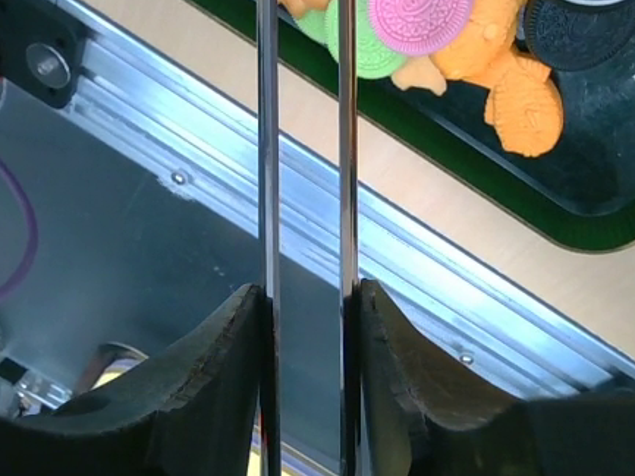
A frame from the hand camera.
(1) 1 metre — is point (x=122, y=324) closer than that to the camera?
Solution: yes
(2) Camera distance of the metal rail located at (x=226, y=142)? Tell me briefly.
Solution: Approximately 0.36 metres.
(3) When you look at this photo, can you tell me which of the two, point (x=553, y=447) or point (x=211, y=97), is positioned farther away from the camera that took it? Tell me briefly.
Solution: Point (x=211, y=97).
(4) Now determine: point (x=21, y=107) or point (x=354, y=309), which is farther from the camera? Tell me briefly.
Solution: It's point (x=21, y=107).
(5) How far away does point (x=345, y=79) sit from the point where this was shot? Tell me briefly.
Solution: Point (x=345, y=79) sits about 0.13 metres away.
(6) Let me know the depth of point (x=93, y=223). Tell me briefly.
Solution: Maybe 0.47 metres.
